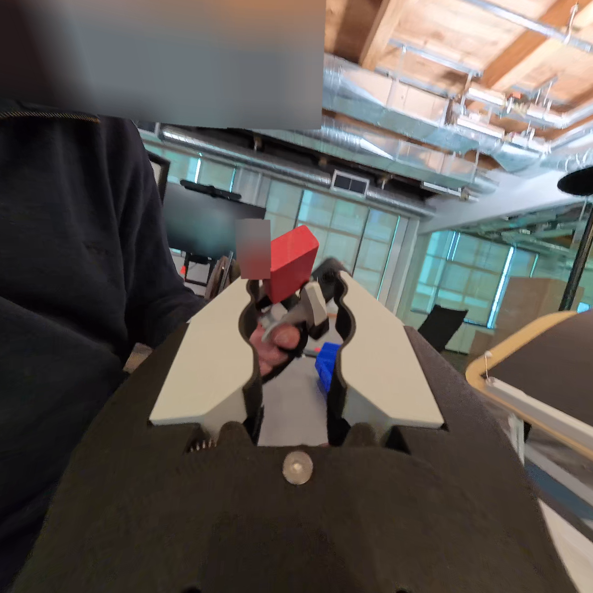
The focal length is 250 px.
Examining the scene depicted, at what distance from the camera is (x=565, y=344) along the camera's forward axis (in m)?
0.386

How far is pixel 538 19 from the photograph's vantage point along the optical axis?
80.30 inches

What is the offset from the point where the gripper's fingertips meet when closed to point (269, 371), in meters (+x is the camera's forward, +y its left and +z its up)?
(0.109, 0.029, -0.094)

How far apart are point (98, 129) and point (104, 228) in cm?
10.5

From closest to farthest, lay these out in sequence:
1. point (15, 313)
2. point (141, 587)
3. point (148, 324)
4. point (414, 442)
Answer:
1. point (141, 587)
2. point (414, 442)
3. point (15, 313)
4. point (148, 324)

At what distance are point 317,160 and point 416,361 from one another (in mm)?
5434

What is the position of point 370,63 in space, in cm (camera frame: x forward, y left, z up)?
(245.9, -72.8, 230.0)

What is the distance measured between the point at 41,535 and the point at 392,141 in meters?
4.075

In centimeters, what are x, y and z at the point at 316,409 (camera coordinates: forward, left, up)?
(53.4, -4.2, -24.2)

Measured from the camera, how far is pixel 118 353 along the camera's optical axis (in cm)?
34.7

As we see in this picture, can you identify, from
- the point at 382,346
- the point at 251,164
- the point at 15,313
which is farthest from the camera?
the point at 251,164

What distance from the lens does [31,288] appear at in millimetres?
215

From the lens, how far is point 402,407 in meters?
0.065

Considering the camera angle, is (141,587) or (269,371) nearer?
(141,587)

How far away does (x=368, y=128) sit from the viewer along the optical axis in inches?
134.08

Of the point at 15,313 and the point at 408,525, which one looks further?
the point at 15,313

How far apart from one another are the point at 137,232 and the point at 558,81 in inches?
162.45

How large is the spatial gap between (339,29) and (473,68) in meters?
1.432

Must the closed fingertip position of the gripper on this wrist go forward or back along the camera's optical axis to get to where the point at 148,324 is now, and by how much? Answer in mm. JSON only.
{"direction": "forward", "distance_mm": 239}

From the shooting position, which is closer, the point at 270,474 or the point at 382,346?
the point at 270,474

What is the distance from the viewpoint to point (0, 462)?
19.4cm

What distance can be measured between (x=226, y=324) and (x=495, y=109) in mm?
3795

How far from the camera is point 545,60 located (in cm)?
233.0

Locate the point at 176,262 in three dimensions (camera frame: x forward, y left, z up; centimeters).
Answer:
(392.9, 189.0, 53.9)

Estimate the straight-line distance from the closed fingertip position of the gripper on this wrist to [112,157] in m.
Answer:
0.308

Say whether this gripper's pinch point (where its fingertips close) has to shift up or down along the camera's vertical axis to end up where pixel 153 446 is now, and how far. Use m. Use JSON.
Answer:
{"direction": "down", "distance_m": 0.049}

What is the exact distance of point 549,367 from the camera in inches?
14.45
